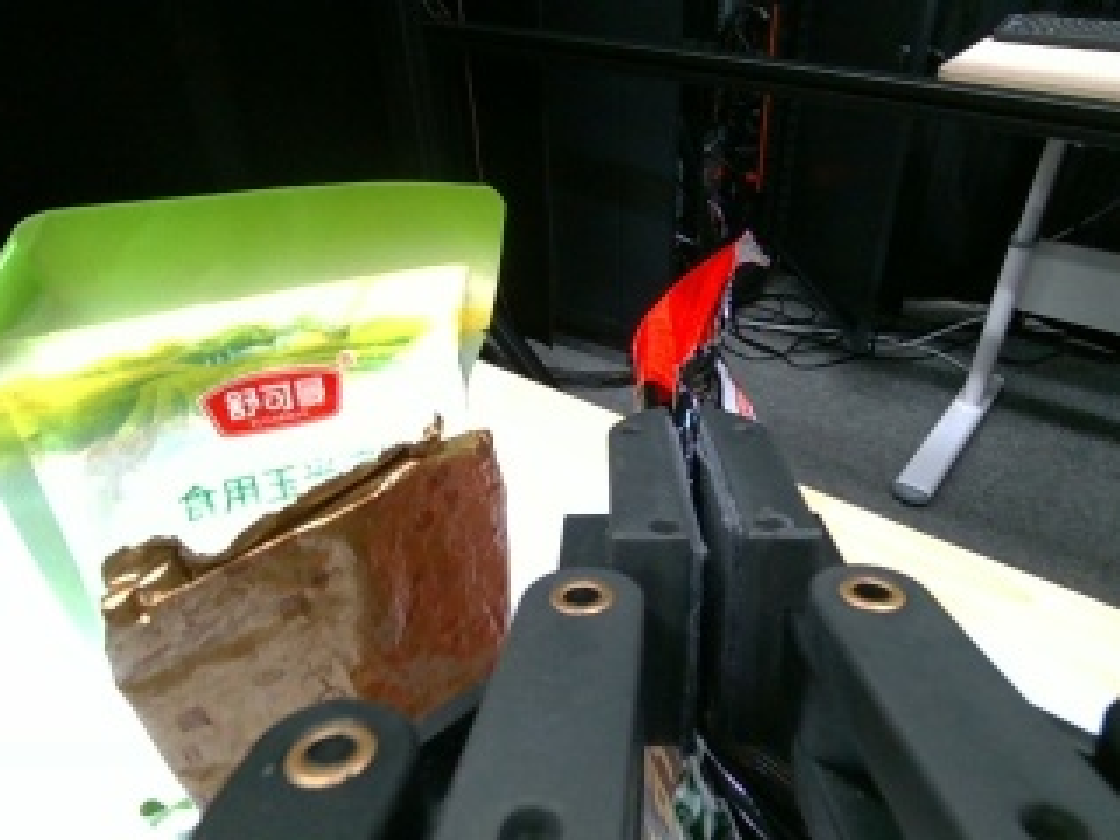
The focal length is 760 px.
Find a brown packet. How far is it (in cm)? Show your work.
Location: (348, 603)
Edge pixels: (124, 693), (504, 541)
Span in pixels = √((504 - 124)² + (693 - 541)²) = 409 px
Actual span ≈ 8.4 cm
Depth = focal length × actual span / span in pixels = 760 × 8.4 / 409 = 15.6 cm
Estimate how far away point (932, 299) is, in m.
2.008
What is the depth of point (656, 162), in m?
1.500
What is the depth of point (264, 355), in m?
0.236
